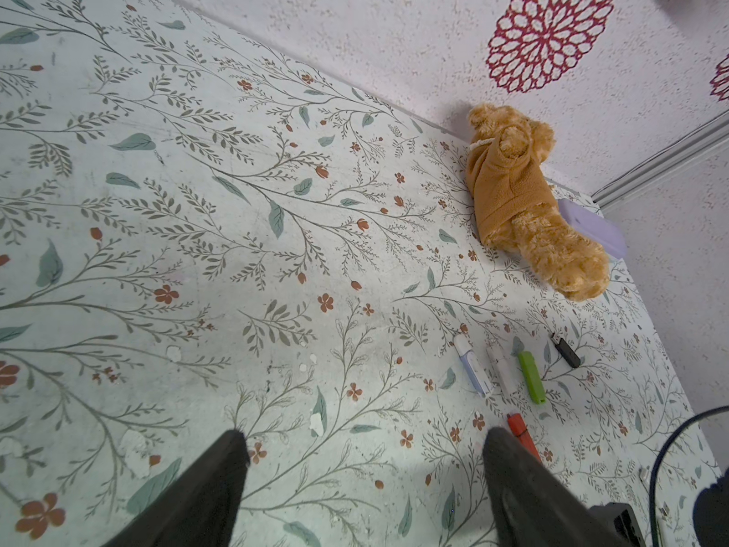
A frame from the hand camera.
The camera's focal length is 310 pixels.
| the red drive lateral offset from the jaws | Right 16 centimeters. |
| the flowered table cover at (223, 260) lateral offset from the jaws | Left 13 centimeters. |
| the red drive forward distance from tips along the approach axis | 18 centimeters. |
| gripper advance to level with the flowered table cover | 18 centimeters. |
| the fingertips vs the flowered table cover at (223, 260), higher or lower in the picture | Lower. |
